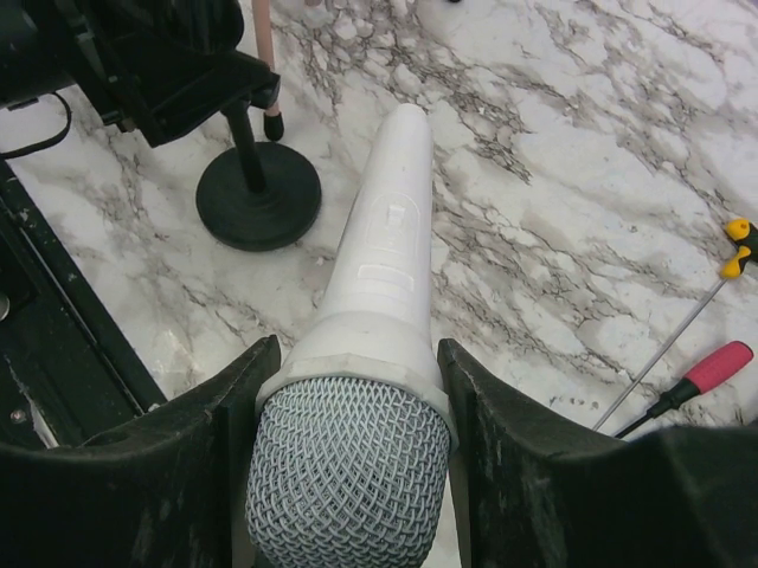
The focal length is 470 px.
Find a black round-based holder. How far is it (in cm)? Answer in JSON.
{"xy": [258, 192], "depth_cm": 41.3}
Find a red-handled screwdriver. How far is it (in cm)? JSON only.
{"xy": [727, 360], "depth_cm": 37.0}
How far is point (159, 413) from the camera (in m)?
0.089
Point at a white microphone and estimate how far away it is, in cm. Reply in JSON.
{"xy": [357, 437], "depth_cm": 9.1}
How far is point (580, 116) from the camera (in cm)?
46.0
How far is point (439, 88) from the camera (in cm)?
47.3
